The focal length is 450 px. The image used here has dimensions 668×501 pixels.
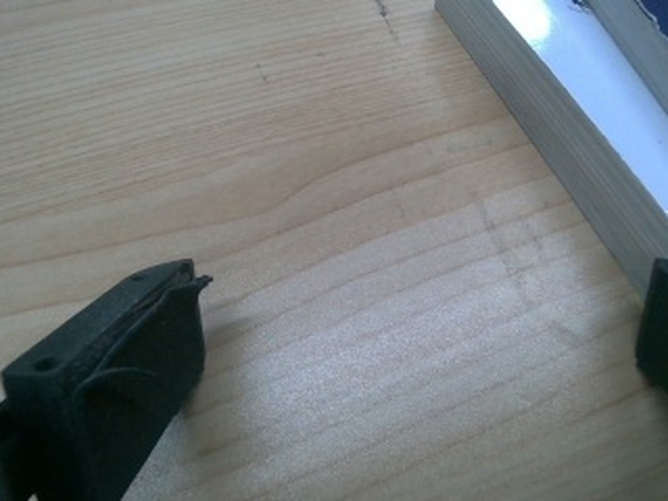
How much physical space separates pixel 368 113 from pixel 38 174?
0.300 ft

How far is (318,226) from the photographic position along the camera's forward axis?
0.374 feet

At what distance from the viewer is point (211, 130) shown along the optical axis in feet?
0.43

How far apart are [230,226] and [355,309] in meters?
0.04

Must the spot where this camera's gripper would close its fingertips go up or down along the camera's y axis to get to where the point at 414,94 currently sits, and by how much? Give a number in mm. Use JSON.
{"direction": "up", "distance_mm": 53}

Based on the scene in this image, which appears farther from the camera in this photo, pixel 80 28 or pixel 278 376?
pixel 80 28

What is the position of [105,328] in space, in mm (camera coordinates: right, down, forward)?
(-32, 11, 67)

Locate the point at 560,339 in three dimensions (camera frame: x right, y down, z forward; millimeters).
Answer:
(50, 20, 96)

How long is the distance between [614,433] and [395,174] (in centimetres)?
7.7

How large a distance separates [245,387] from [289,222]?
0.04 m

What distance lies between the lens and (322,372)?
98 millimetres

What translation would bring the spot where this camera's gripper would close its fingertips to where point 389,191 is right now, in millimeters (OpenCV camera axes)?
(-4, -23, 4)

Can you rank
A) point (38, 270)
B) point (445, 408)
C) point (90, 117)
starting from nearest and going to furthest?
point (445, 408), point (38, 270), point (90, 117)

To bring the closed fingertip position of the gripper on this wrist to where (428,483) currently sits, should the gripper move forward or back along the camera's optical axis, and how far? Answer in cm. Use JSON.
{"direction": "back", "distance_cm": 2.5}

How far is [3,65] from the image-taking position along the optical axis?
14.9 cm

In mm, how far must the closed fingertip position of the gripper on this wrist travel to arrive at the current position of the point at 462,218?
21

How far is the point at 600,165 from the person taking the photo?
9.7 centimetres

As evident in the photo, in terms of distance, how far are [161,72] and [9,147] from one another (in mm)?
47

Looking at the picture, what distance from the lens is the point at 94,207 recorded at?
12.3 centimetres

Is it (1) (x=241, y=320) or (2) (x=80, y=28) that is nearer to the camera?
(1) (x=241, y=320)

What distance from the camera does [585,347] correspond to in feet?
0.31

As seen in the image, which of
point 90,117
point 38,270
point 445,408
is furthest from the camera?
point 90,117

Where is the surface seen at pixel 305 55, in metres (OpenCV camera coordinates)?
(-0.008, -0.060, 0.140)

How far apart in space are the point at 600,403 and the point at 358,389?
5.1 cm

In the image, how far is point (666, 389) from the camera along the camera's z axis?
0.08m

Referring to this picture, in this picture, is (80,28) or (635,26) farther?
(80,28)

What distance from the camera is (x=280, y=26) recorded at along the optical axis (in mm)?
147
